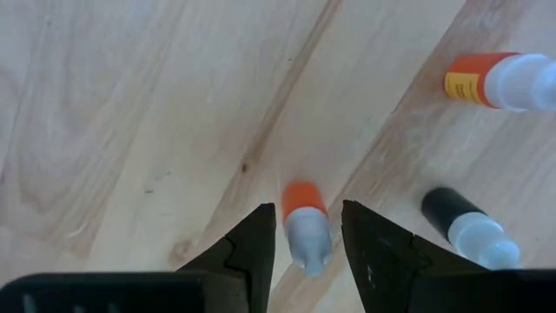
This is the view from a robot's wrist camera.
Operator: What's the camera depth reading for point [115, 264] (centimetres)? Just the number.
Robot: 15.2
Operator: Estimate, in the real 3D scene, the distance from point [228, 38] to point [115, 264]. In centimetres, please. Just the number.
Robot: 13.3
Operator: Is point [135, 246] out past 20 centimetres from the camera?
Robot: no
